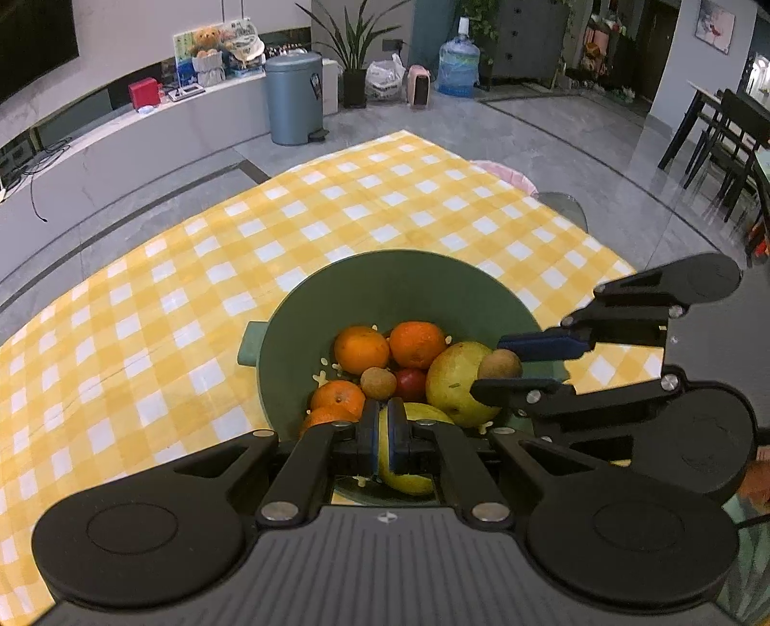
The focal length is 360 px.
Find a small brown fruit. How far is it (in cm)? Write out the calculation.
Pixel: (379, 383)
Edges: (360, 380), (396, 387)
Size in the image = √((396 - 360)² + (387 - 380)²) = 37 px
True size ≈ 2.8 cm
Depth = focal length · true size / size in the image = 360 · 2.8 / 37 = 27.2 cm
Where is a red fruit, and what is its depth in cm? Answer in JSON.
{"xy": [410, 384], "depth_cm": 27.6}
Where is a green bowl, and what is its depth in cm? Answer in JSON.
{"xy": [385, 284], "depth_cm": 29.6}
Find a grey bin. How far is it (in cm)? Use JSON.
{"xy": [294, 99], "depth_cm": 126.5}
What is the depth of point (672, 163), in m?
2.01
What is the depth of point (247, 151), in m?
1.39
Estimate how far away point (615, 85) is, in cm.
357.1
